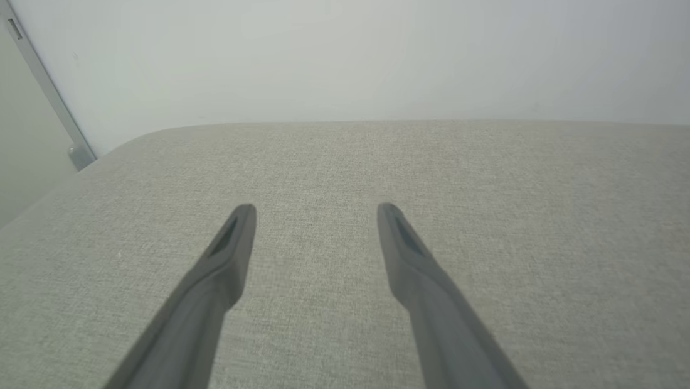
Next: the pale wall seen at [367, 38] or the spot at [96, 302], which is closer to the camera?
The spot at [96, 302].
